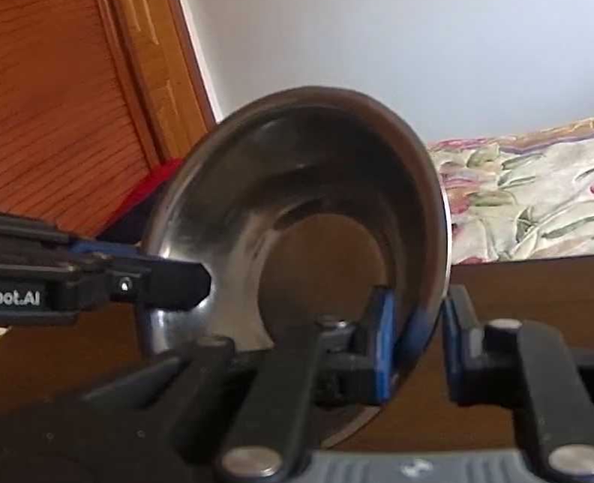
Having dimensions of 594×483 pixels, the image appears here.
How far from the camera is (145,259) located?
19.8 centimetres

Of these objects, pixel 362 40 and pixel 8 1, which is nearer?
pixel 8 1

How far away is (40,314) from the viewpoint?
0.556ft

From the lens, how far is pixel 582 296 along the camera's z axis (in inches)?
12.82

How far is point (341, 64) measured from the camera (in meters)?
2.100

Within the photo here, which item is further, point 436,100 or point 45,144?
point 436,100

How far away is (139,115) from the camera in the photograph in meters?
1.405

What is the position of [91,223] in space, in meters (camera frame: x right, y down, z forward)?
(-0.507, -0.030, 1.288)

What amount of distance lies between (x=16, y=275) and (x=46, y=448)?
0.376 ft

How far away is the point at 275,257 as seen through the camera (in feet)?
0.672

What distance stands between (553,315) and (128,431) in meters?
0.315

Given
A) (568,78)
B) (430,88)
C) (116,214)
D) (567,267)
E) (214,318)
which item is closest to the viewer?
(214,318)

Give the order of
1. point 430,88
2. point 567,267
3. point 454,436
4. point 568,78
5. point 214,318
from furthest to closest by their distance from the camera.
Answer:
point 430,88 > point 568,78 > point 567,267 > point 454,436 > point 214,318

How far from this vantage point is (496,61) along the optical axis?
1.815 meters

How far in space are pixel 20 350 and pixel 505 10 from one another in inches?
70.94

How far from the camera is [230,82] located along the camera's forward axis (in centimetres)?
238.5

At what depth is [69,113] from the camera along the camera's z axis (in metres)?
1.225

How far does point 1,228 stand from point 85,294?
68 millimetres

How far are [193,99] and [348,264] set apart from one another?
2.265 meters

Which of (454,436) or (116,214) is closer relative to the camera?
(454,436)

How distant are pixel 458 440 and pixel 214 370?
222 millimetres

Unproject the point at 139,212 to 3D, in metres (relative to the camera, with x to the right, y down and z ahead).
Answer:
(-0.386, -0.061, 1.307)

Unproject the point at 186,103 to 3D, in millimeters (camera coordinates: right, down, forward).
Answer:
(-486, -570, 2283)
